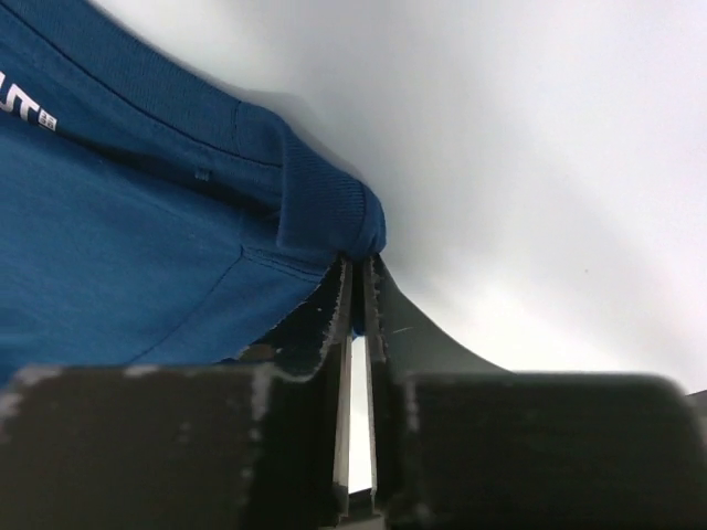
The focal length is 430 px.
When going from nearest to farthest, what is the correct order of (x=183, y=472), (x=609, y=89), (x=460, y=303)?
(x=183, y=472), (x=609, y=89), (x=460, y=303)

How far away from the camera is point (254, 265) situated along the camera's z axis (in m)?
0.164

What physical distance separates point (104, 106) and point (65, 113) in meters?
0.017

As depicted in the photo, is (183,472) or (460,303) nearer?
(183,472)

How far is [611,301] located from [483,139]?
78mm

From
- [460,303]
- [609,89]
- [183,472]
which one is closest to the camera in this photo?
[183,472]

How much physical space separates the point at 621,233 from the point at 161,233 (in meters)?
0.167

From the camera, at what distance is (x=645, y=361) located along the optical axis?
0.549 ft

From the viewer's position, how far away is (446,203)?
15.0cm

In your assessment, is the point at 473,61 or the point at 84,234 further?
the point at 84,234

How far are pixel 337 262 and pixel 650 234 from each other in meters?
0.104

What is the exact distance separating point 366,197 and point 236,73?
2.29 inches

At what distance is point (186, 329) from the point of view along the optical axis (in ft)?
0.625

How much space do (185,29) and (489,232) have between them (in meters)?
0.121

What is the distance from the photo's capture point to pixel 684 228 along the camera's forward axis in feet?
0.455

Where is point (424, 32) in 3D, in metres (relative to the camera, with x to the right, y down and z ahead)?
(0.020, -0.071, 0.125)

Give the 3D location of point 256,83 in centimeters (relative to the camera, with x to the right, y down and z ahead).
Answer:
(-3.3, -6.2, 14.0)

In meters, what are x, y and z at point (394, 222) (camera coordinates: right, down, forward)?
(0.013, -0.018, 0.157)

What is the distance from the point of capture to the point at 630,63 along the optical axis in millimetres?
119

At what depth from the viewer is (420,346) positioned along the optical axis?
8.0cm

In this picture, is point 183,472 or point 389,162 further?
point 389,162

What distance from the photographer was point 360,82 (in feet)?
0.442

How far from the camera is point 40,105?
146mm
